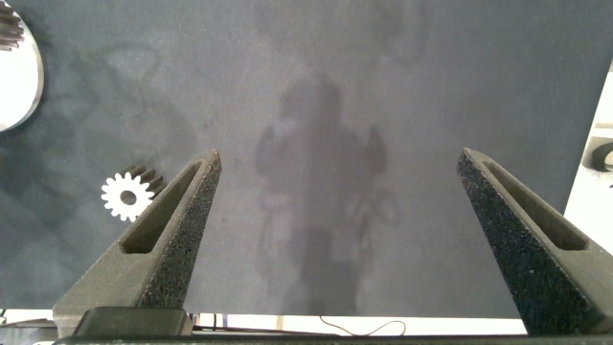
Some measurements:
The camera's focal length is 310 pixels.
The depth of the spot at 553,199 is 13.4 in.
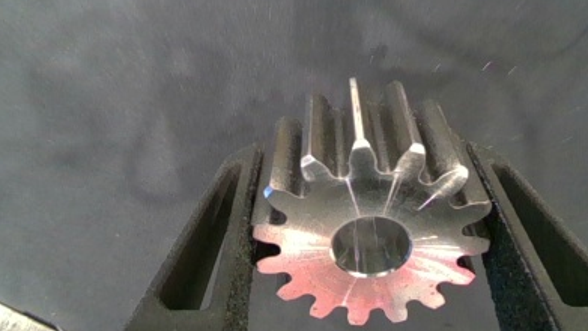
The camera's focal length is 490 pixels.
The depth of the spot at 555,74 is 6.7 in.
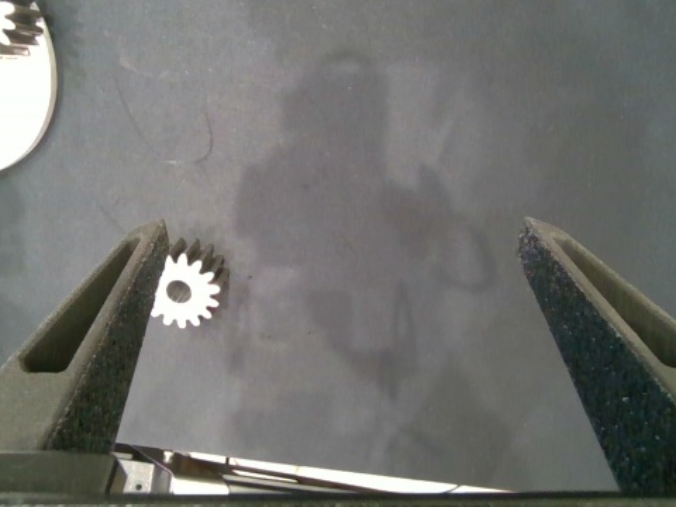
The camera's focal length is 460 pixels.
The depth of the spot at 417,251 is 11.7 in.
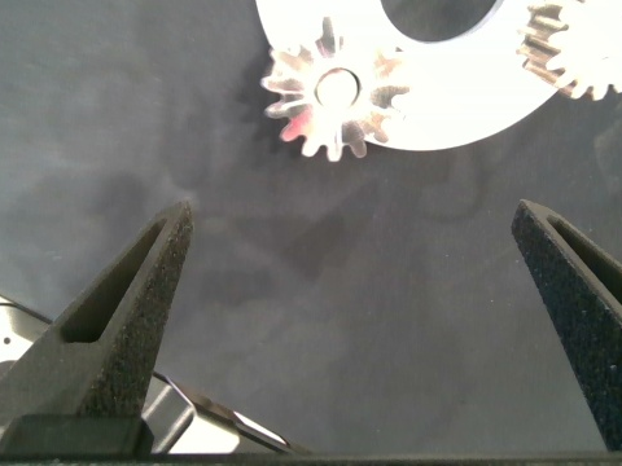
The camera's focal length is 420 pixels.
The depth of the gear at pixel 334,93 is 5.6 in.
